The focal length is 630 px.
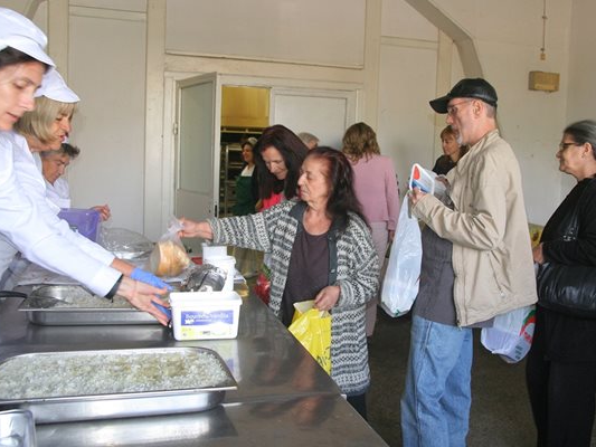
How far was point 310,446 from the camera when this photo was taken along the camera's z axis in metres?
1.13

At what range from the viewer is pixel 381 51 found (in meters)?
5.42

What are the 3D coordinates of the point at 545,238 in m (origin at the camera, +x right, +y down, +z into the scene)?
(0.99, 0.06, 2.54)

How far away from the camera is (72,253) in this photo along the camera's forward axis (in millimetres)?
1556

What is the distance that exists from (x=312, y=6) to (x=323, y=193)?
338 cm

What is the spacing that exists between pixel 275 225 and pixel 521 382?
207cm

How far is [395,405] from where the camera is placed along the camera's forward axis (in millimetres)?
3238

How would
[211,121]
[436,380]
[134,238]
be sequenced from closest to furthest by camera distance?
[436,380] → [134,238] → [211,121]

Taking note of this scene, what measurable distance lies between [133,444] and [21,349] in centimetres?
63

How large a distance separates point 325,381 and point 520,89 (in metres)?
4.77

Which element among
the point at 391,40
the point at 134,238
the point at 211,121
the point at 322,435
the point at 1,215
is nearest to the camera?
the point at 322,435

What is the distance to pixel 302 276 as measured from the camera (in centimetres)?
223

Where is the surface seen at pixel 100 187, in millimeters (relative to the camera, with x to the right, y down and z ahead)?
(-1524, -280, 4847)

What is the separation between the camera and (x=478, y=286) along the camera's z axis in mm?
2119

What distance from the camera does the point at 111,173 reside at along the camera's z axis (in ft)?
16.0

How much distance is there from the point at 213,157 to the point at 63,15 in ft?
5.01

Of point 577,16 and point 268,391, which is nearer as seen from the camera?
point 268,391

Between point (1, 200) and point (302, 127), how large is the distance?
3873 mm

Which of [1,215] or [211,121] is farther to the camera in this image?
[211,121]

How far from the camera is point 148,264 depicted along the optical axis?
7.58 feet

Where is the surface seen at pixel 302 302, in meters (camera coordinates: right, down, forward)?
(0.02, 0.27, 2.13)

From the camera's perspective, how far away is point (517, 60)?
5505 millimetres

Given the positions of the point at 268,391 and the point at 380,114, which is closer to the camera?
the point at 268,391
